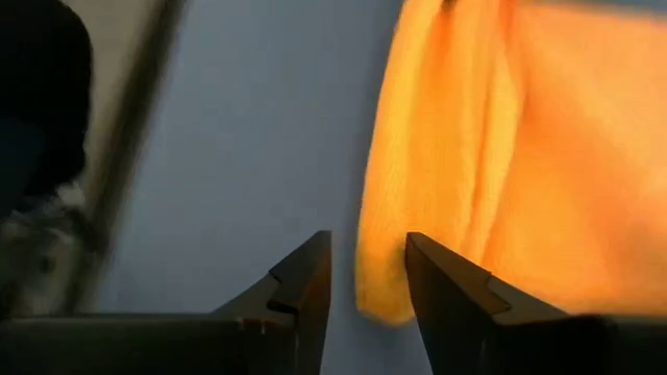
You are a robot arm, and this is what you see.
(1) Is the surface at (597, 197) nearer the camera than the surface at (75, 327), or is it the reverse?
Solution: Of the surface at (597, 197) and the surface at (75, 327), nearest the camera position is the surface at (75, 327).
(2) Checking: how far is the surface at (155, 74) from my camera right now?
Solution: Seen from the camera, the surface at (155, 74) lies at a depth of 165mm.
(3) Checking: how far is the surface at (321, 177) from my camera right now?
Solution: The range from the camera to the surface at (321, 177) is 152mm.
